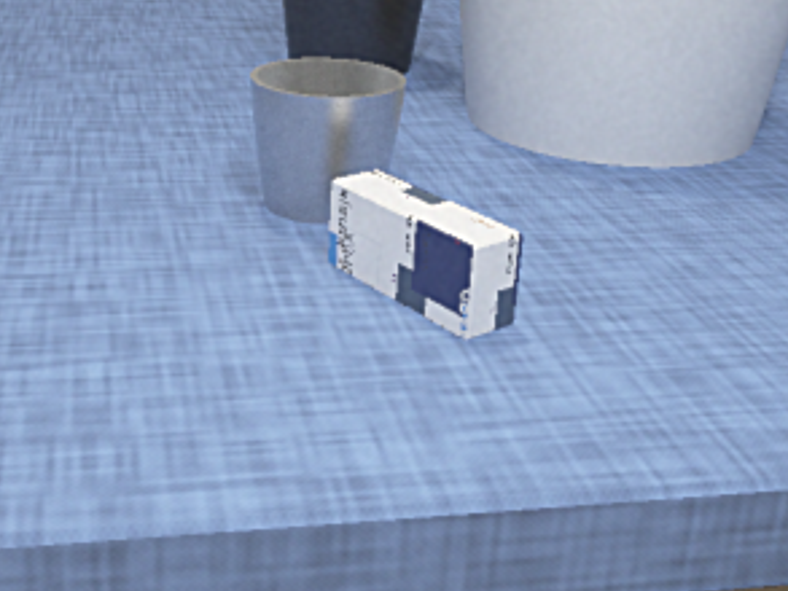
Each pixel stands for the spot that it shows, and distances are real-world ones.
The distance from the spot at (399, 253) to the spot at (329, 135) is 6 cm.
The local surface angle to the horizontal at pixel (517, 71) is 82°.
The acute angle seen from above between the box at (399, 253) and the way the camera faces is 42°.
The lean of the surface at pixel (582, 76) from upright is 8°.
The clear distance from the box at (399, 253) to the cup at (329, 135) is 2 cm.
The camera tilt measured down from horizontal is 25°.
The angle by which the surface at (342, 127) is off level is 84°.
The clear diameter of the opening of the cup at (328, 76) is 5 cm.
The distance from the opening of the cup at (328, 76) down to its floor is 4 cm.
